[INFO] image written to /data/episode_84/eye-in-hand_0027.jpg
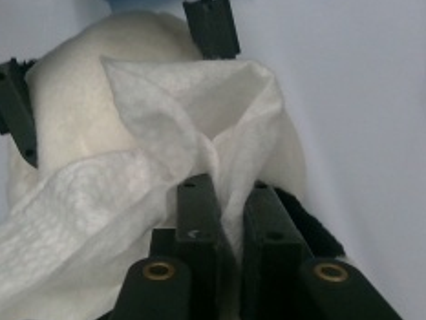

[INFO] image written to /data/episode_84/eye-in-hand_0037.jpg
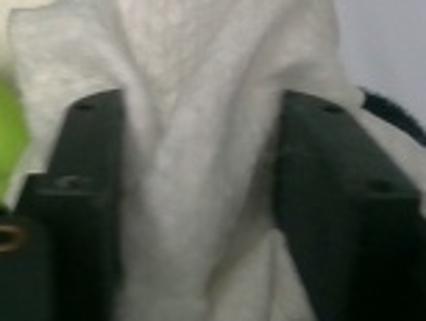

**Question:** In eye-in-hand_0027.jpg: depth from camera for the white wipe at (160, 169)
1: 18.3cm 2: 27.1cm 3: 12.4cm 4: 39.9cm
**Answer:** 3: 12.4cm

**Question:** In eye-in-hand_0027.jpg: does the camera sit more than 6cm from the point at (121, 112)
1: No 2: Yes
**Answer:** 2: Yes

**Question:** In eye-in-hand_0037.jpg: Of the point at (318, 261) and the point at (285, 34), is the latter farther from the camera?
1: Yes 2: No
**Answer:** 1: Yes

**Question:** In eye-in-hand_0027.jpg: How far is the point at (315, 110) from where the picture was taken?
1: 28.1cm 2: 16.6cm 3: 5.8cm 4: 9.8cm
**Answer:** 1: 28.1cm

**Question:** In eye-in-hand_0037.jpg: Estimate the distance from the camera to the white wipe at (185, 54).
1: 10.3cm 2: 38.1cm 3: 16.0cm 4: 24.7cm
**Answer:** 1: 10.3cm

